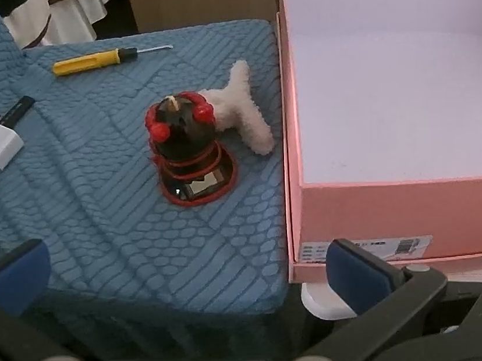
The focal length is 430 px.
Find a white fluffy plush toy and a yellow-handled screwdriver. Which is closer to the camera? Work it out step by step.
White fluffy plush toy: at (234, 110), depth ≈ 40.0 cm
Yellow-handled screwdriver: at (86, 63), depth ≈ 54.0 cm
Comparison: 40.0 < 54.0
Closer: white fluffy plush toy
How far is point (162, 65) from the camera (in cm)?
52.1
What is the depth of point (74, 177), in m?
0.42
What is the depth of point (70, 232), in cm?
38.4
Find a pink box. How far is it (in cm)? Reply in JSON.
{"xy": [458, 128], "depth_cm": 37.7}
